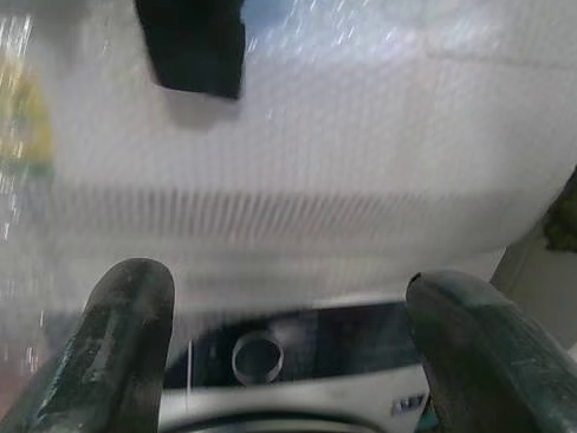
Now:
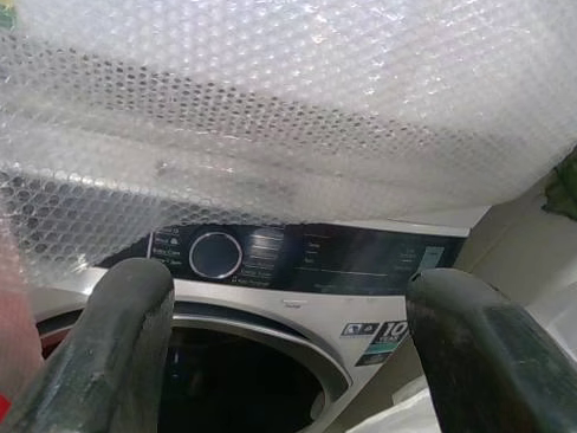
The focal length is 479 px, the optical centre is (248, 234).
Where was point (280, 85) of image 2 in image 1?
[302, 183]
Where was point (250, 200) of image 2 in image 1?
[283, 296]
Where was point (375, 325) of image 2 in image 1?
[421, 398]
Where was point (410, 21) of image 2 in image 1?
[408, 108]
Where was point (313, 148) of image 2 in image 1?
[336, 233]
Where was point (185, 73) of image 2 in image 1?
[214, 189]
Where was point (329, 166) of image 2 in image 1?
[354, 248]
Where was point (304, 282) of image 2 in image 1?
[344, 367]
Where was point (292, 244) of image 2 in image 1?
[327, 331]
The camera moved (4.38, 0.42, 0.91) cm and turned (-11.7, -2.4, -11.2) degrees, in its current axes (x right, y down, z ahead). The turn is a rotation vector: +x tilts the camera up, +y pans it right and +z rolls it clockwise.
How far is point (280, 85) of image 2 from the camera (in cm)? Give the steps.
Same point in image 1: (302, 183)
Lens distortion: small
Without the rotation = (302, 183) rotated by (11.7, 2.4, 11.2) degrees = (344, 95)
Shift in x = 344 - 280 = 64 px
Pixels from centre = 344 - 248 = 96 px
Depth = (focal length × move right - pixels from centre × move ahead) / shift = (479 × 4.38 - 96 × 0.91) / 64 = (2098.02 - 87.36) / 64 = 2010.66 / 64 = 31.4 cm
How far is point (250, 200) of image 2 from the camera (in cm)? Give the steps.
Same point in image 1: (283, 296)
Lens distortion: small
Without the rotation = (283, 296) rotated by (11.7, 2.4, 11.2) degrees = (300, 206)
Shift in x = 300 - 250 = 50 px
Pixels from centre = 300 - 248 = 52 px
Depth = (focal length × move right - pixels from centre × move ahead) / shift = (479 × 4.38 - 52 × 0.91) / 50 = (2098.02 - 47.32) / 50 = 2050.7 / 50 = 41.0 cm
